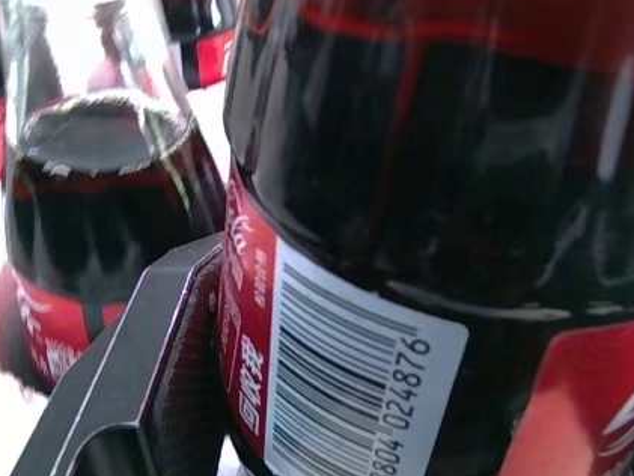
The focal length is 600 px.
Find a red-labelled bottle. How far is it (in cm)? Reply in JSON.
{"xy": [112, 183], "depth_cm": 11.6}
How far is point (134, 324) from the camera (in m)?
0.07
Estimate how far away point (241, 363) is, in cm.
6.3
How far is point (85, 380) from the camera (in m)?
0.06
